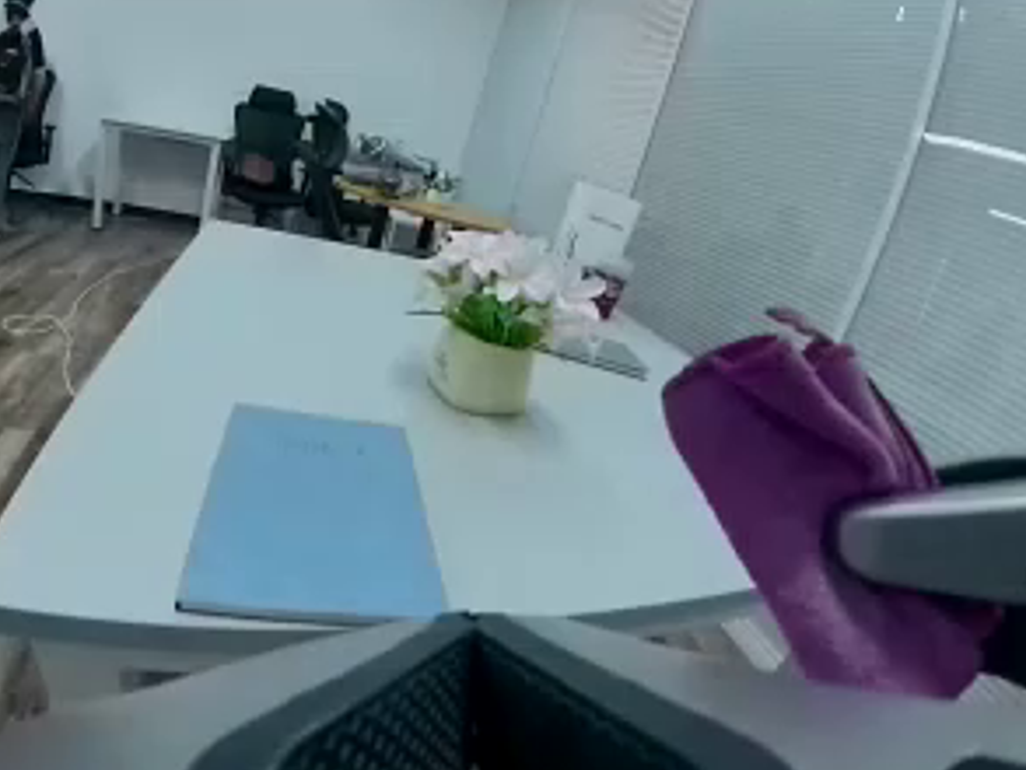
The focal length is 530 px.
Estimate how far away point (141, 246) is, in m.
3.189
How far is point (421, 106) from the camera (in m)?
3.984
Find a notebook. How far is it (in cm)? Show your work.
Position in the image: (316, 512)
Edges: (202, 509), (426, 525)
Size in the image = √((426 - 202)² + (525 - 509)²) = 225 px
Actual size ≈ 14.7 cm
Depth = focal length × actual size / size in the image = 530 × 14.7 / 225 = 34.6 cm
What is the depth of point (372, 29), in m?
3.682
